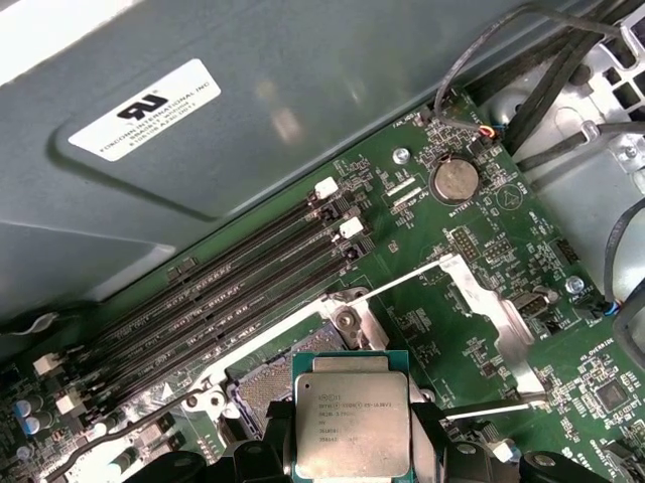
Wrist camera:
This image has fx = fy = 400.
[request] I'm checking: the grey case wall at column 302, row 131 further than 0.07 m from the camera? Answer in JSON.
[reply] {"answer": true}
[request] Find the distance between the coin batt at column 456, row 180 and the camera. (in m) Roughly is fine. Answer in JSON.
[reply] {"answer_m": 0.18}
[request] Give the 3D distance separating the green mobo at column 581, row 341 and the grey case wall at column 302, row 131. (in m) Roughly is fine. Answer in JSON.
[reply] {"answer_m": 0.16}
[request] Estimate the camera's range to the green mobo at column 581, row 341. (in m) Roughly is fine. Answer in JSON.
[reply] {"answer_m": 0.18}
